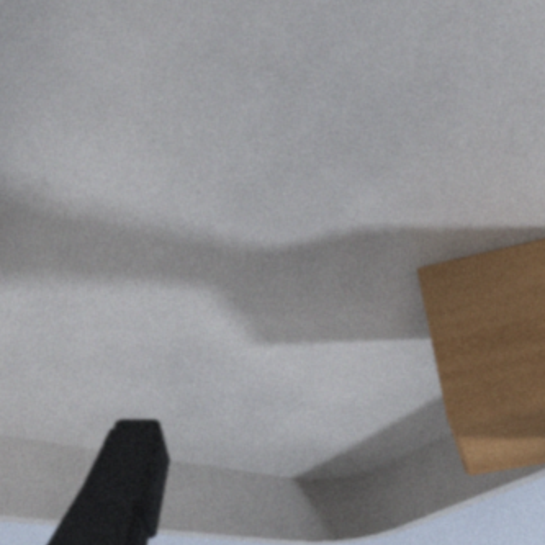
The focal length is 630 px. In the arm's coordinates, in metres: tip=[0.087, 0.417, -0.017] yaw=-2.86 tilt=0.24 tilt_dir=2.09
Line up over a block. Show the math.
Block: at (524, 349)
Going straight down, the gripper lands at: (344, 279)
Gap right in the picture ~ 0.029 m
Gap up in the picture ~ 0.008 m (measured in the arm's xy plane; from this camera angle, the point appears below the landing spot)
Picture right, in the arm's axes = (cos(yaw), sin(yaw)) = (cos(-2.86), sin(-2.86)) = (-0.961, -0.278)
Picture up, in the arm's axes = (-sin(yaw), cos(yaw)) = (0.278, -0.961)
Move = gap right * picture right + gap up * picture up = 0.029 * (-0.961, -0.278) + 0.008 * (0.278, -0.961) = (-0.026, -0.016) m
New position = tip + move = (0.087, 0.417) + (-0.026, -0.016) = (0.061, 0.401) m
Distance to move = sqrt((-0.026)**2 + (-0.016)**2) = 0.031 m
Lined up before the move (within 0.02 m)? 0.031 >= 0.02, so no
